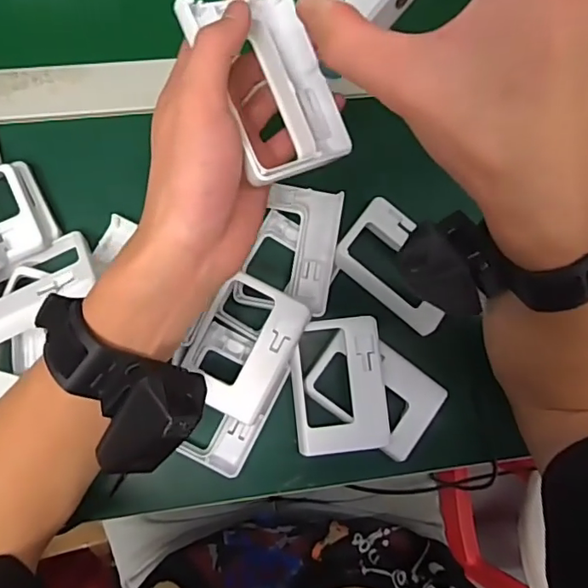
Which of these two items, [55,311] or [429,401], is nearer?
[55,311]

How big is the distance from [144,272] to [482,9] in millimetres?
160

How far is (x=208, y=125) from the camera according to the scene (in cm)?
22.6

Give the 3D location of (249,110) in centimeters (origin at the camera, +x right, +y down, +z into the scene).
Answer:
(-2.5, -10.2, 30.0)

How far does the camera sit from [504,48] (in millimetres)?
180

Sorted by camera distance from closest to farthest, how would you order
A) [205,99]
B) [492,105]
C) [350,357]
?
[492,105]
[205,99]
[350,357]

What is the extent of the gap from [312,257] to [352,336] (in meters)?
0.064

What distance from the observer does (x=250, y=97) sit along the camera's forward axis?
30.0 centimetres

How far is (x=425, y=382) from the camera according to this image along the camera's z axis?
0.414 meters

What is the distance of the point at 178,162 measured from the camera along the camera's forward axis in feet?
0.736

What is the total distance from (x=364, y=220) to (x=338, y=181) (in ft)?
0.117

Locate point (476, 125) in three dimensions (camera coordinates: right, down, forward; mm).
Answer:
(63, -58, 193)

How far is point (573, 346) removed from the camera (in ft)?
0.990

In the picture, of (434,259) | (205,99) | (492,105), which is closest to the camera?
(492,105)

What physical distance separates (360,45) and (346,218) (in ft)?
0.698

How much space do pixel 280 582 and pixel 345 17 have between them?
16.92 inches

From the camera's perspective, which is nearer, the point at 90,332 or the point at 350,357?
the point at 90,332

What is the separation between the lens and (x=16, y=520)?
27.5cm

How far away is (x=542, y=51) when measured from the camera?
0.179 m

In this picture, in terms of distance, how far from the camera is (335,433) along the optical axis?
1.258 ft

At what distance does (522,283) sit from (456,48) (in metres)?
0.118

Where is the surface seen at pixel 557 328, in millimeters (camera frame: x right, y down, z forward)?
(135, 18, 289)

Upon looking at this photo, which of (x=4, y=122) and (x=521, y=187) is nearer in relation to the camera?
(x=521, y=187)
